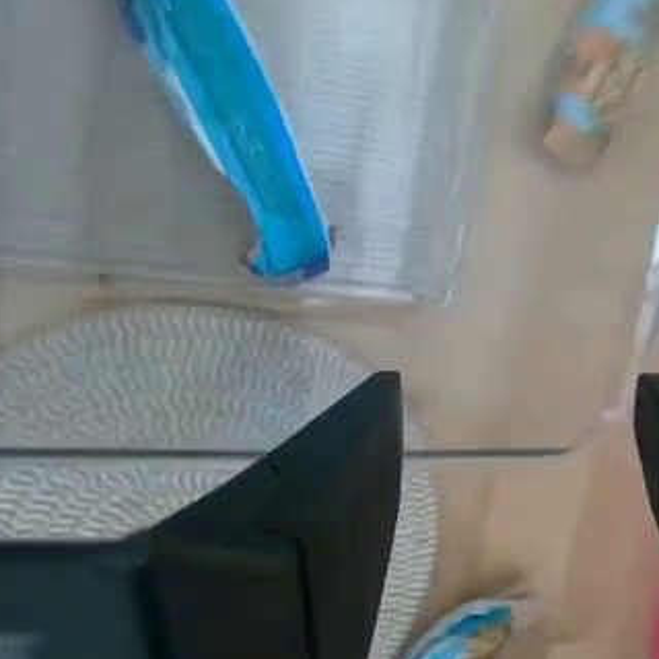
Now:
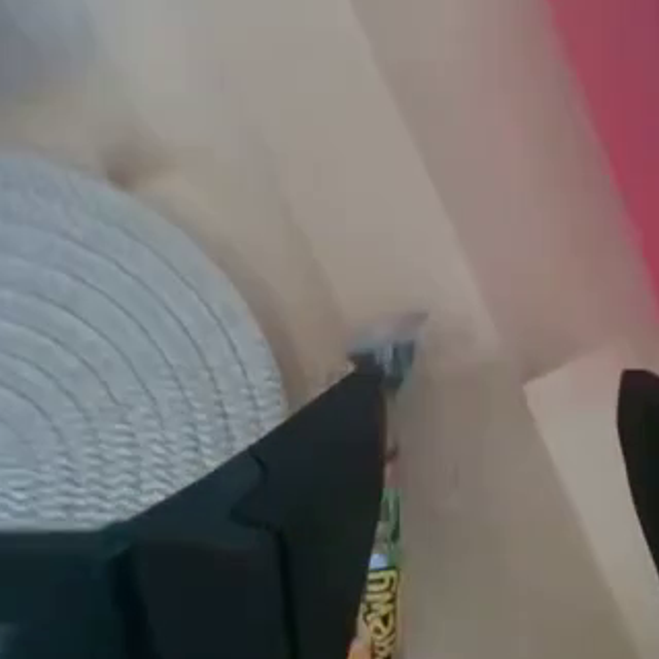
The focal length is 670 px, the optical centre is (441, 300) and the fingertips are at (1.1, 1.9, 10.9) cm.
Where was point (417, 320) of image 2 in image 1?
[522, 580]
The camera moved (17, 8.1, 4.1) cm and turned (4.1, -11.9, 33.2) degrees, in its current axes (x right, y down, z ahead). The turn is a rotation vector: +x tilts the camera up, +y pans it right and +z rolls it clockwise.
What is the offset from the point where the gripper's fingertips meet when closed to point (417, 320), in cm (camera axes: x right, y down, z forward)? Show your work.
Match in image 1: (522, 580)
Lens distortion: small
Without the rotation = (522, 580) rotated by (-4.1, 11.9, -33.2) degrees = (840, 516)
Shift in x = 840 − 417 = 423 px
Pixels from centre = 840 − 441 = 399 px
Depth = (focal length × move right − pixels from centre × move ahead) ÷ shift = (670 × 17 − 399 × 4.1) ÷ 423 = (11390 − 1635.9) ÷ 423 = 9754.1 ÷ 423 = 23.1 cm
Right of the camera = (x − centre x) × depth ÷ focal length = (417 − 441) × 23.1 ÷ 670 = -0.8 cm
Down from the camera = (y − centre y) × depth ÷ focal length = (320 − 300) × 23.1 ÷ 670 = 0.7 cm
Offset = (right, down, depth) − fingertips = (-0.8, 0.7, 23.1) − (1.1, 1.9, 10.9) = (-1.9, -1.2, 12.2) cm
Is that point where the fingertips would close? no
